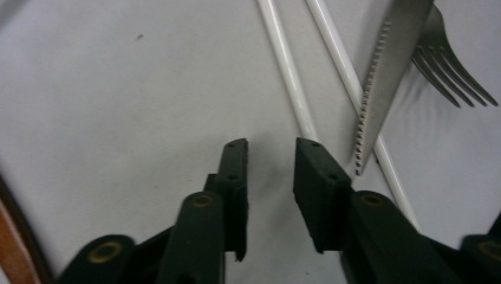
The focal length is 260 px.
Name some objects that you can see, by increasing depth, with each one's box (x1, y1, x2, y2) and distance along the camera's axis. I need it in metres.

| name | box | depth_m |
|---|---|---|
| serrated metal knife | [356, 0, 434, 175] | 0.117 |
| white plastic straw | [259, 0, 318, 141] | 0.121 |
| white plastic straw | [306, 0, 421, 231] | 0.124 |
| metal fork | [412, 5, 499, 108] | 0.124 |

